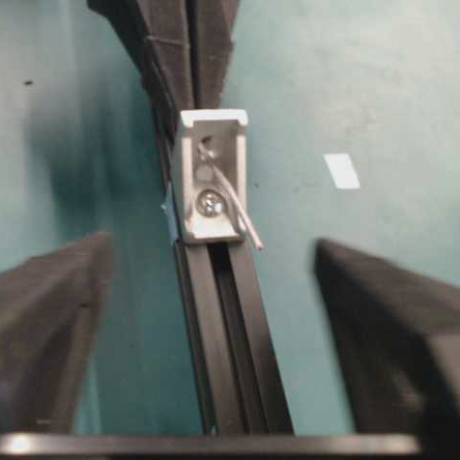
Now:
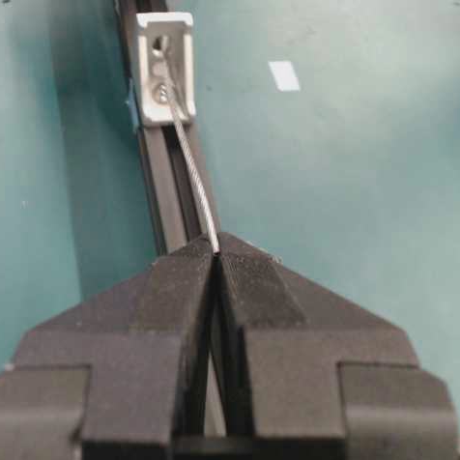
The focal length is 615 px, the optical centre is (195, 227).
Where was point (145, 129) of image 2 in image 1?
[187, 246]
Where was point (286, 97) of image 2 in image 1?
[345, 196]
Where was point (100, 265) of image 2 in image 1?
[126, 409]
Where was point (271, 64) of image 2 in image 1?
[326, 157]
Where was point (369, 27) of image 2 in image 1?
[435, 114]
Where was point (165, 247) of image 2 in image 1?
[212, 407]
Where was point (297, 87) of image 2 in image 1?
[357, 184]
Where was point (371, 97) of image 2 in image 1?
[443, 196]
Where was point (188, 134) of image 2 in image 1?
[239, 253]
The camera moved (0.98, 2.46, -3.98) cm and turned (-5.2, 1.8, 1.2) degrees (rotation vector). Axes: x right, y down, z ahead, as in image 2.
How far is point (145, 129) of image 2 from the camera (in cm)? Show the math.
In image 1: (187, 246)
Lens distortion: small
With the camera's turn undone = (187, 246) rotated by (5.2, -1.8, -1.2) degrees = (167, 190)
Parallax in y = 190 − 129 = 61 px
Pixels from centre = 190 − 227 = -37 px
Depth = (focal length × move down − pixels from centre × move ahead) ÷ parallax = (615 × 2.46 − (-37) × (-3.98)) ÷ 61 = (1512.9 − 147.26) ÷ 61 = 1365.64 ÷ 61 = 22.4 cm
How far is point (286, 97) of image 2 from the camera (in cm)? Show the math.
In image 1: (345, 196)
Lens distortion: small
With the camera's turn undone = (345, 196) rotated by (5.2, -1.8, -1.2) degrees = (325, 137)
Parallax in y = 137 − 97 = 40 px
Pixels from centre = 137 − 227 = -90 px
Depth = (focal length × move down − pixels from centre × move ahead) ÷ parallax = (615 × 2.46 − (-90) × (-3.98)) ÷ 40 = (1512.9 − 358.2) ÷ 40 = 1154.7 ÷ 40 = 28.9 cm
